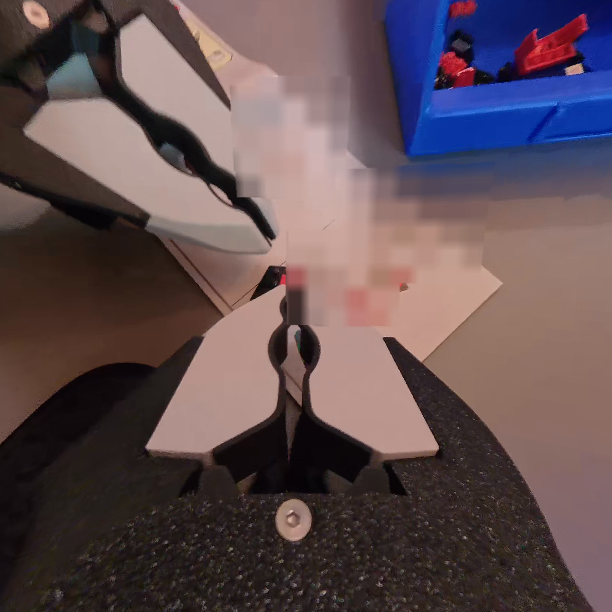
In terms of distance to the camera, which is greater: pixel (x=446, y=468) or pixel (x=191, y=121)? pixel (x=191, y=121)
I'd like to know the distance between pixel (x=386, y=592) and pixel (x=191, y=121). about 15.1 cm
dist pixel (x=144, y=16) to pixel (x=64, y=426)? about 17.8 cm
Distance of pixel (x=305, y=40) relative to pixel (x=502, y=116)? about 16.1 cm
Which sits further from the lens, pixel (x=144, y=16) or pixel (x=305, y=40)? pixel (x=305, y=40)
What's the depth to pixel (x=386, y=592)? about 4.2 cm
